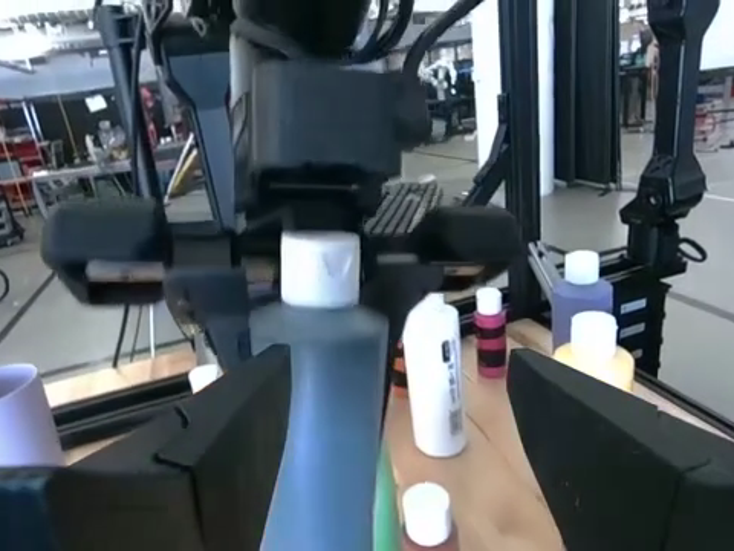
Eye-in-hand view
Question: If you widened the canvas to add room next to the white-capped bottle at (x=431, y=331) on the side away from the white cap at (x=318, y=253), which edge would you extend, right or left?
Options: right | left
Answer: right

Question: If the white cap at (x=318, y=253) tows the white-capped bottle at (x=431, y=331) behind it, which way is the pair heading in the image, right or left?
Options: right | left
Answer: left

